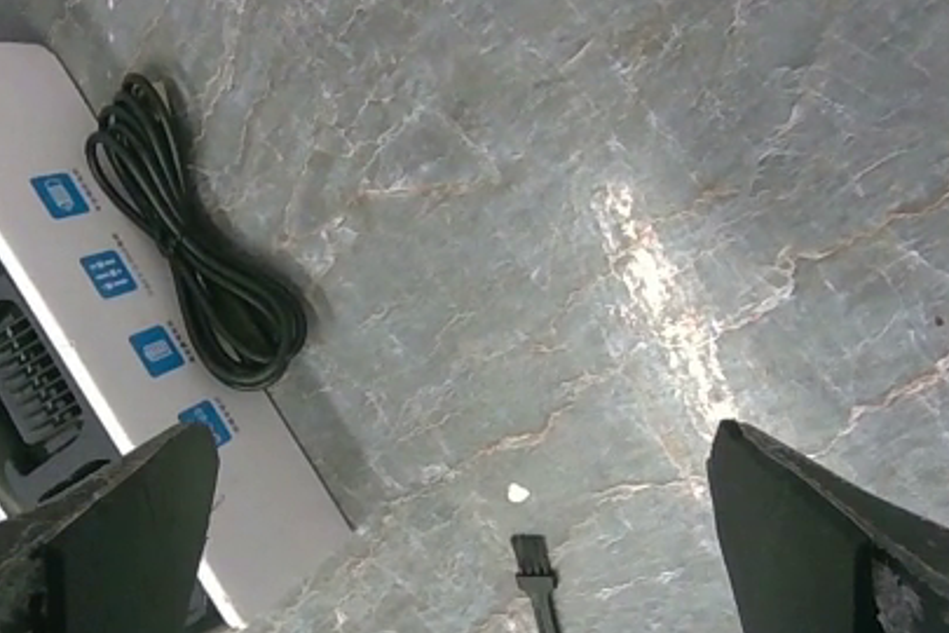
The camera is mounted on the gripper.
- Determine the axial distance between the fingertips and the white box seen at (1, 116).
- 15.8 centimetres
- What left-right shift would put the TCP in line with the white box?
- 14.8 centimetres to the left
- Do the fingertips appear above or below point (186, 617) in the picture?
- above
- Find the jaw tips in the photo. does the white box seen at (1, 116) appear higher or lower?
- higher
